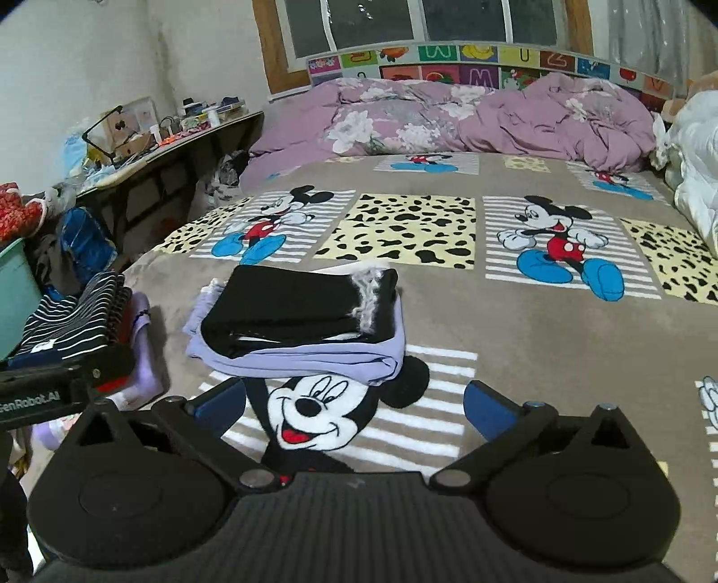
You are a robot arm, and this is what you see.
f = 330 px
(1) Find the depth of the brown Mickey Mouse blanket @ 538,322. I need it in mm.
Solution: 373 mm.
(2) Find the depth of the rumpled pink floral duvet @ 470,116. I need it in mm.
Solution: 991 mm.
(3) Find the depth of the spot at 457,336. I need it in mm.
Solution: 379 mm.
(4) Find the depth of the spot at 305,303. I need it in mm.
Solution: 382 mm.
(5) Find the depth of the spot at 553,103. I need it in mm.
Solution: 939 mm.
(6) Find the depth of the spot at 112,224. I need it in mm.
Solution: 1065 mm.
